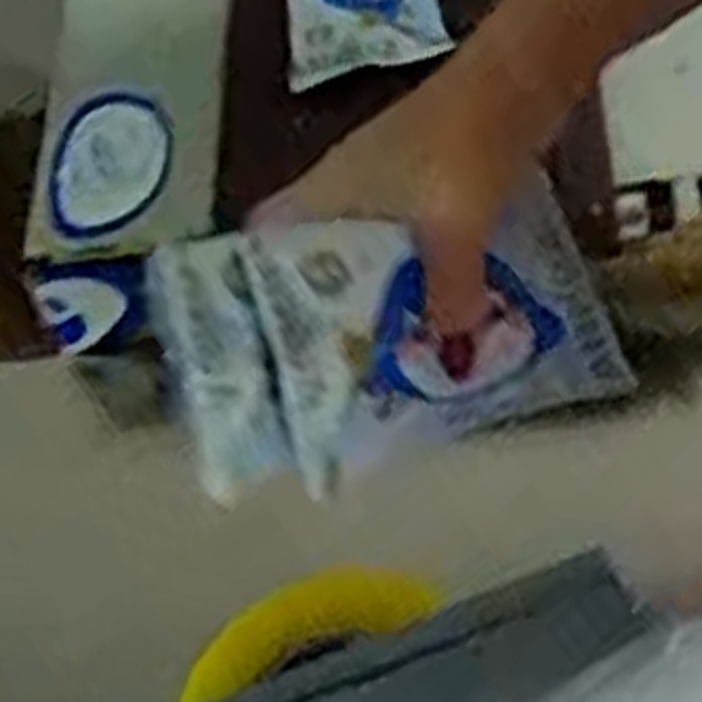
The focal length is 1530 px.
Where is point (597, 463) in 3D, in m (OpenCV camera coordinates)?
(0.134, 0.061, 0.819)

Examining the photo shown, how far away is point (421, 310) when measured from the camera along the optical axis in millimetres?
510

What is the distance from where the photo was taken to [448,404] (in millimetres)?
513

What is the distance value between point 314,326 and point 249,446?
45 mm

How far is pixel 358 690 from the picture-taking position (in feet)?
1.969

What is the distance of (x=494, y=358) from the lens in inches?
20.56

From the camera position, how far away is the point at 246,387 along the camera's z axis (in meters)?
0.500

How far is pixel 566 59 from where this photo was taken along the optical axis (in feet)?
1.725

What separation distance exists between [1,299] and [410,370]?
922 millimetres

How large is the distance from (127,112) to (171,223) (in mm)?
68

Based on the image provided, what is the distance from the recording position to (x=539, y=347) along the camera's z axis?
1.748 feet

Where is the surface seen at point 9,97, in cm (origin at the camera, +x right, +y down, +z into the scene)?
(-29.4, -21.8, 136.3)

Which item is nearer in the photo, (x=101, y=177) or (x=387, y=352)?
(x=387, y=352)

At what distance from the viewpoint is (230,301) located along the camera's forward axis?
50.5 centimetres

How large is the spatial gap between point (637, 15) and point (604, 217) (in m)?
0.209

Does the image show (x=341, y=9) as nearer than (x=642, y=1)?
No

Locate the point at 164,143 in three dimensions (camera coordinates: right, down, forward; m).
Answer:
(-0.095, -0.106, 0.802)

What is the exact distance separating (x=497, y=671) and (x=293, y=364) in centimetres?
17.3

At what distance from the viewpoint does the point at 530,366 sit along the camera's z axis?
0.531 m

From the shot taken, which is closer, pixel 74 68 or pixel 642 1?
pixel 642 1

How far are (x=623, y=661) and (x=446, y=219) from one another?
0.582 feet
